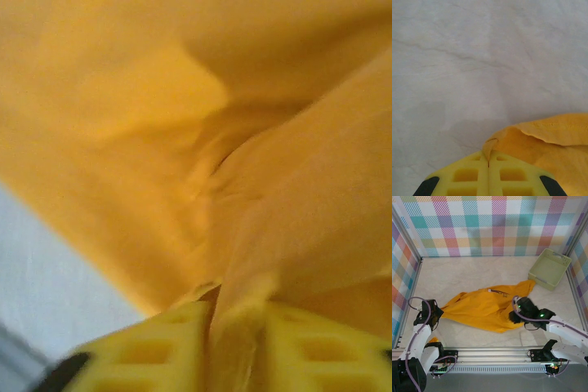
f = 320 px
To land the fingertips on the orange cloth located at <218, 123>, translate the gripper 0.4 inches to the left, 1.1 inches up and 4.8 inches forward.
